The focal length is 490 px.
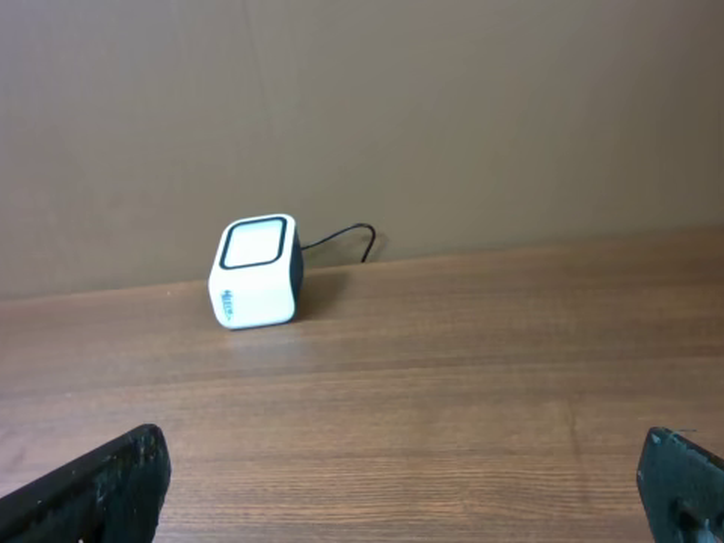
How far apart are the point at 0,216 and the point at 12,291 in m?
0.123

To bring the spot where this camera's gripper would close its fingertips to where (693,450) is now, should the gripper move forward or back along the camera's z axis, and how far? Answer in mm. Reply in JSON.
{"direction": "back", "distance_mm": 19}

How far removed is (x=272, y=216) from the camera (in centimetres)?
60.5

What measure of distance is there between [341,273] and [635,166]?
1.266 feet

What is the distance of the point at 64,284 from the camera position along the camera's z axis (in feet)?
2.499

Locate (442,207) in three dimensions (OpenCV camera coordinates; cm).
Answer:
(10.5, -8.2, 62.3)

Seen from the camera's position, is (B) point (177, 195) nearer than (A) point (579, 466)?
No

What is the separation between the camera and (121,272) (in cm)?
73.8

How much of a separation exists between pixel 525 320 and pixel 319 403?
0.690 ft

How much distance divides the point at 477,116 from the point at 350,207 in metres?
0.195

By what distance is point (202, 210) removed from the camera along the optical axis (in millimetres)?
676

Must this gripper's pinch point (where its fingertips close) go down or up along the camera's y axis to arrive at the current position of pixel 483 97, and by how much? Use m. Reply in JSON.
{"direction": "up", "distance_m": 0.237}

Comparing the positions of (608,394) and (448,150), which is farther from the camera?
(448,150)

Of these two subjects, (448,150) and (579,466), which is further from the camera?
(448,150)

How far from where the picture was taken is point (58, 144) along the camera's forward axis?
2.177ft

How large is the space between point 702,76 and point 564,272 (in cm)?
26.6

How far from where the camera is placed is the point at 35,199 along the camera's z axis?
705 mm

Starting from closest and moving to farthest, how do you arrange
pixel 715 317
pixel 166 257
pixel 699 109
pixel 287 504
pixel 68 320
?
pixel 287 504
pixel 715 317
pixel 699 109
pixel 68 320
pixel 166 257

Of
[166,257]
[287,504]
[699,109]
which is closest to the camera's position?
[287,504]

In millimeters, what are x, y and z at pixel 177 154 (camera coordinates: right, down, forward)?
(-235, -150, 646)

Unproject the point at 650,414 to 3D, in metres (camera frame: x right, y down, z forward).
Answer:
(0.204, 0.101, 0.328)

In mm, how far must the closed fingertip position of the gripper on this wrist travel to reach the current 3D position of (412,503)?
240

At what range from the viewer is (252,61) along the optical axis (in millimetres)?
581

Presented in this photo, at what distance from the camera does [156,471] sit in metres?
0.095

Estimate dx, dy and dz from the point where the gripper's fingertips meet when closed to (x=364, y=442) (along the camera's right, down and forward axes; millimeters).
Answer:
(-6, 92, 268)

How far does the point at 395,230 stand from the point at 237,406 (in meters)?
0.315

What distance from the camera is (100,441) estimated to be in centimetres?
42.6
